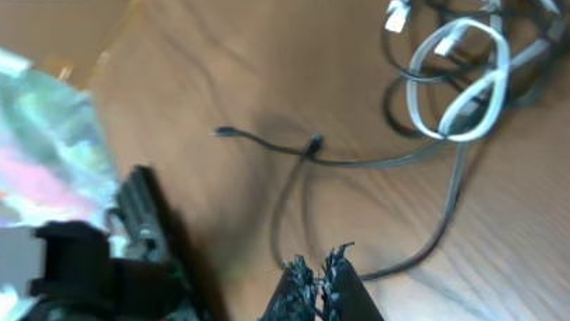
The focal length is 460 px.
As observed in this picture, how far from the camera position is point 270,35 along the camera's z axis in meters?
0.541

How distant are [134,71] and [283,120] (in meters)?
0.390

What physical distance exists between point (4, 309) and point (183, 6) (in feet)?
1.658

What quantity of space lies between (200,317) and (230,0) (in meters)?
0.415

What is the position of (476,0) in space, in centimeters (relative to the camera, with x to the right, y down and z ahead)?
(16.0, -13.4, 36.8)

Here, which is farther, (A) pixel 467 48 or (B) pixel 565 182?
(A) pixel 467 48

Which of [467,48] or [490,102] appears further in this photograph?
[467,48]

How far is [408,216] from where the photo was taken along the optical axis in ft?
1.168

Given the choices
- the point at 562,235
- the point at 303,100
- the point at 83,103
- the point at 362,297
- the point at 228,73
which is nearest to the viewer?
the point at 362,297

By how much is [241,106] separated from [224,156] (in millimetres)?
63

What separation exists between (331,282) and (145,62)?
0.727 metres

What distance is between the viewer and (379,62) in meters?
0.419

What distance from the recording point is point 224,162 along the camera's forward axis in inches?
20.93

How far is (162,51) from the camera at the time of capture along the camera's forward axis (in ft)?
2.361

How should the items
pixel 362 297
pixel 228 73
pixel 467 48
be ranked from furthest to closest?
pixel 228 73 → pixel 467 48 → pixel 362 297

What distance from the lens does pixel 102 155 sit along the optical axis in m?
1.009

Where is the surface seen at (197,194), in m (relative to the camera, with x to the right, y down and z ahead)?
(-0.102, 0.040, 0.547)

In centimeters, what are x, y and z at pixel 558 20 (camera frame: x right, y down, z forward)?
(20.0, -10.2, 31.8)

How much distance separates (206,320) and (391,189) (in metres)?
0.224

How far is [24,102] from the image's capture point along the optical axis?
87.2cm

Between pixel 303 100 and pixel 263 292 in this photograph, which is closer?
pixel 263 292

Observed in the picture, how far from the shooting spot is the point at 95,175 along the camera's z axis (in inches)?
40.50

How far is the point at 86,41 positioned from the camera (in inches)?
33.68
